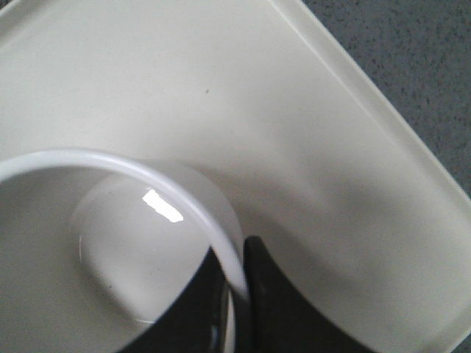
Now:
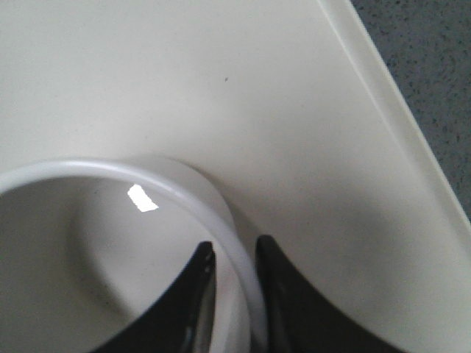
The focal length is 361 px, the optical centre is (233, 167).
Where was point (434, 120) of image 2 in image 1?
[402, 89]
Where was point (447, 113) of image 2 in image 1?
[413, 80]
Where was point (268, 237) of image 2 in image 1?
on the gripper
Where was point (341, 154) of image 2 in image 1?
[322, 136]
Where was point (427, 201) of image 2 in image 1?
[411, 163]
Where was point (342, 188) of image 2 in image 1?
[330, 167]
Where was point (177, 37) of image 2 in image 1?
[154, 63]
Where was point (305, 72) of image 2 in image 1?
[274, 70]
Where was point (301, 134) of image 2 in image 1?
[282, 126]
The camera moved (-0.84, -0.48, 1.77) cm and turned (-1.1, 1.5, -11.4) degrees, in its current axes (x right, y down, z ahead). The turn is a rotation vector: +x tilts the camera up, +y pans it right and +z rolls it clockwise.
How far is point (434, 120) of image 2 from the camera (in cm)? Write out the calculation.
Same point in image 1: (402, 89)
Lens distortion: small
With the camera's turn undone = (402, 89) rotated by (1.1, -1.5, 11.4) degrees = (404, 117)
Shift in x = 404 - 434 = -30 px
Pixels from centre = 404 - 233 = 171 px
Depth = (focal length * move right - pixels from centre * move ahead) / shift = (361 * (-0.84) - 171 * 1.77) / (-30) = (-303.24 - 302.67) / (-30) = -605.91 / (-30) = 20.2 cm
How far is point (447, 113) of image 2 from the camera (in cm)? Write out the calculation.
Same point in image 1: (413, 80)
Lens distortion: small
With the camera's turn undone = (413, 80) rotated by (1.1, -1.5, 11.4) degrees = (416, 110)
Shift in x = 416 - 447 = -31 px
Pixels from centre = 416 - 233 = 183 px
Depth = (focal length * move right - pixels from centre * move ahead) / shift = (361 * (-0.84) - 183 * 1.77) / (-31) = (-303.24 - 323.91) / (-31) = -627.15 / (-31) = 20.2 cm
